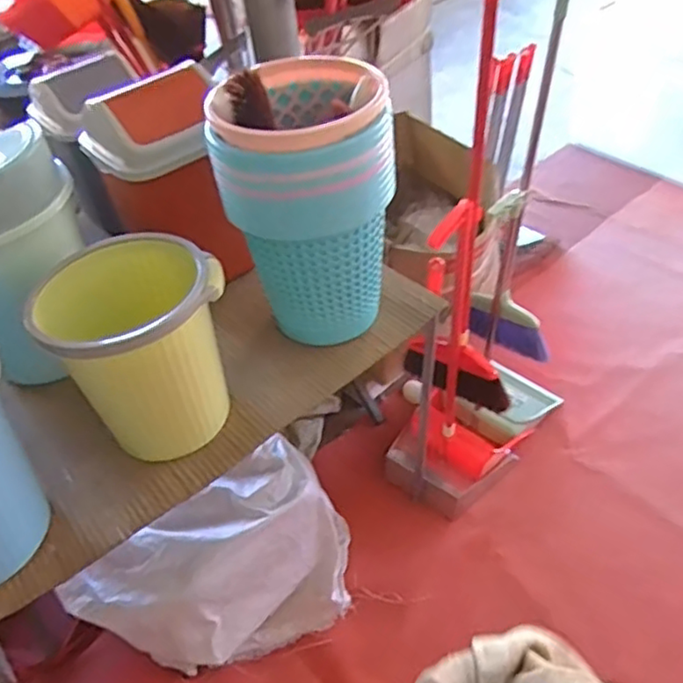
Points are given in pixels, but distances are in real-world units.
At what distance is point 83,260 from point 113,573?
0.662m

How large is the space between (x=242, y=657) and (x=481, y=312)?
3.037 feet

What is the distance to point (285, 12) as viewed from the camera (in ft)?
4.673

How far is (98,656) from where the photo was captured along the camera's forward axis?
1421 mm

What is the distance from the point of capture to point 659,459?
5.383ft

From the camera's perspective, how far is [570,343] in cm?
188.2

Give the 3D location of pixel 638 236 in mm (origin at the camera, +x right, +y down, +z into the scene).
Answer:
(1012, -360, 2233)

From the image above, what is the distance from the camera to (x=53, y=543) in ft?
2.830

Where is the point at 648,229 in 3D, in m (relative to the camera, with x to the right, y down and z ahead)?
(1.051, -0.383, 2.246)

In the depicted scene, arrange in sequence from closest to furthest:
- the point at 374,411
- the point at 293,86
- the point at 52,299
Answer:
the point at 52,299 < the point at 293,86 < the point at 374,411

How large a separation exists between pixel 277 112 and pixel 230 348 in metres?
0.383

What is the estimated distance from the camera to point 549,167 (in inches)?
100.88

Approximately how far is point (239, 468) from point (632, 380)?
110.4 centimetres

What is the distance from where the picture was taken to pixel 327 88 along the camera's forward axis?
1010mm

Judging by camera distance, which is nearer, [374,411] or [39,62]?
[39,62]

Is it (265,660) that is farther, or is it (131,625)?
(265,660)

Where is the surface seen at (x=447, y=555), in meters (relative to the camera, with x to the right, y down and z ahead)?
(0.249, 0.500, 1.540)

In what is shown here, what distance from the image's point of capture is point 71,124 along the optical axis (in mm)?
1162

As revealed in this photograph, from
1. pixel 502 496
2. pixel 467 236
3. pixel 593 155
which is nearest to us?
pixel 467 236

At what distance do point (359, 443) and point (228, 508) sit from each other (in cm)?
54.2

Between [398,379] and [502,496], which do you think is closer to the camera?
[502,496]

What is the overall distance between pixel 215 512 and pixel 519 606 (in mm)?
711

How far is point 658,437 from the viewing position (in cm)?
167.6
